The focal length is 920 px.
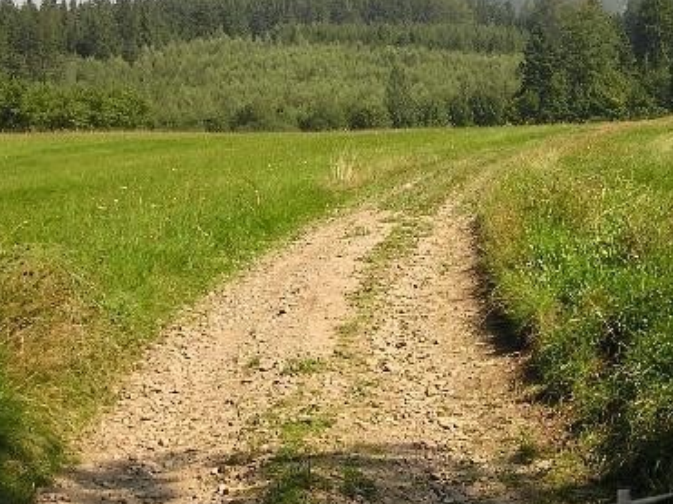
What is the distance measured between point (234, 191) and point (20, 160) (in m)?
31.7

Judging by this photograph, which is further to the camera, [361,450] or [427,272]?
[427,272]

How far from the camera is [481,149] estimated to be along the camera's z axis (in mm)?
44801

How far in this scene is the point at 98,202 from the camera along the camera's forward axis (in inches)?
1030

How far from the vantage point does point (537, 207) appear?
17.2 m

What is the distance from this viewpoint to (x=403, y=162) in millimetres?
37666

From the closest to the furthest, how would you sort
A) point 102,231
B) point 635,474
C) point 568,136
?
point 635,474 < point 102,231 < point 568,136

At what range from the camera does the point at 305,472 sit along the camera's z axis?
793 centimetres

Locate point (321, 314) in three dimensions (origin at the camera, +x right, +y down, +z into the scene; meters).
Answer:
(-0.20, 0.89, 13.41)

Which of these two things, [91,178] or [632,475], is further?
[91,178]

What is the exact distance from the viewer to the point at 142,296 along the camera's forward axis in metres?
14.0

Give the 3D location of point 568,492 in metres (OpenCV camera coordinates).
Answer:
(1.81, 1.86, 7.26)

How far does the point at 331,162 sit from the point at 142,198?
40.1 ft

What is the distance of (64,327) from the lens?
11.1 m

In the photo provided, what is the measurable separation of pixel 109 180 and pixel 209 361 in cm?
2456

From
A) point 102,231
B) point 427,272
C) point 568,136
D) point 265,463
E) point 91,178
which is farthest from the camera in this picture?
point 568,136

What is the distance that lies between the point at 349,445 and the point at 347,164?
25.6 meters

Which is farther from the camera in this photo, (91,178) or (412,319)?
(91,178)

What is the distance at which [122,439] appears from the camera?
370 inches

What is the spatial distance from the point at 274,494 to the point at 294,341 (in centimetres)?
457

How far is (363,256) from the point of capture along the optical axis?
1754 centimetres

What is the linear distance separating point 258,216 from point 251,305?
24.8ft

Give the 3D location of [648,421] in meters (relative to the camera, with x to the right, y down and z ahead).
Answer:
(2.45, 1.32, 7.24)
